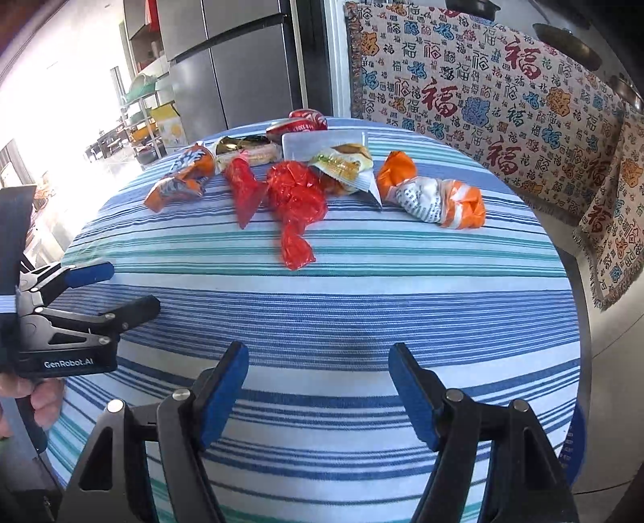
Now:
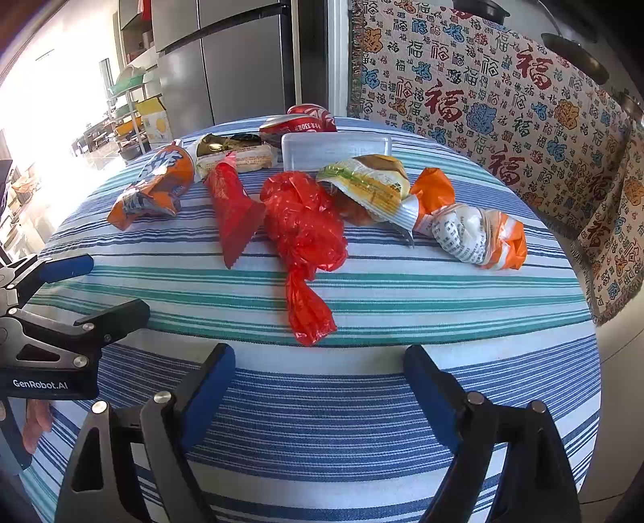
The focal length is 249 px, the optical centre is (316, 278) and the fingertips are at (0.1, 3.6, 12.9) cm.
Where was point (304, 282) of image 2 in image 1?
[295, 233]
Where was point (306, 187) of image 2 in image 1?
[298, 170]
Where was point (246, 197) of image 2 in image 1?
[256, 181]
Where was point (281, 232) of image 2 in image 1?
[279, 201]
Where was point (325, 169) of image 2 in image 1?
[313, 158]
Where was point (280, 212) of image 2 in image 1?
[278, 186]
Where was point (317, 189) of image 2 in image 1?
[306, 171]
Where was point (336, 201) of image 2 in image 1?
[323, 181]
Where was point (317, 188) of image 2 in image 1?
[306, 171]
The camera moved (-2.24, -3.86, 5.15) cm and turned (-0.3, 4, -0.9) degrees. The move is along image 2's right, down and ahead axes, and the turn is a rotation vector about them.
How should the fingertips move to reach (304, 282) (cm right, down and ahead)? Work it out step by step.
Match in image 1: (295, 233)
Lens distortion: small
With the camera's turn undone = (295, 233) rotated by (0.3, -4, 0.9) degrees = (278, 231)
Disparity in y = 231 - 282 = -51 px
Pixels from centre = 231 - 278 = -47 px
Depth = (focal length · move down - pixels from centre · move ahead) / disparity = (249 · (-3.86) - (-47) · 5.15) / (-51) = (-961.14 - (-242.05)) / (-51) = -719.09 / (-51) = 14.1 cm
Right of the camera = (x - centre x) · depth / focal length = (304 - 316) · 14.1 / 249 = -0.7 cm
Down from the camera = (y - centre y) · depth / focal length = (282 - 278) · 14.1 / 249 = 0.2 cm
From the fingertips = (right, down, depth) - fingertips = (-0.7, 0.2, 14.1) - (0.1, 3.6, 12.9) = (-0.8, -3.4, 1.2) cm
Would closing now pinch that exact spot? no
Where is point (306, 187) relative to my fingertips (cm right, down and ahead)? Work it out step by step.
Match in image 1: (298, 170)
Lens distortion: small
With the camera's turn undone = (298, 170) rotated by (0.3, -4, 0.9) degrees = (282, 167)
Disparity in x = 282 - 306 = -24 px
Pixels from centre = 282 - 316 = -34 px
Depth = (focal length · move right - pixels from centre · move ahead) / disparity = (249 · (-2.24) - (-34) · 5.15) / (-24) = (-557.76 - (-175.1)) / (-24) = -382.66 / (-24) = 15.9 cm
Right of the camera ≈ -0.7 cm
Down from the camera ≈ -6.2 cm
From the fingertips = (right, down, depth) - fingertips = (-0.7, -6.2, 15.9) - (0.1, 3.6, 12.9) = (-0.8, -9.8, 3.0) cm
Would closing now pinch that exact spot? no
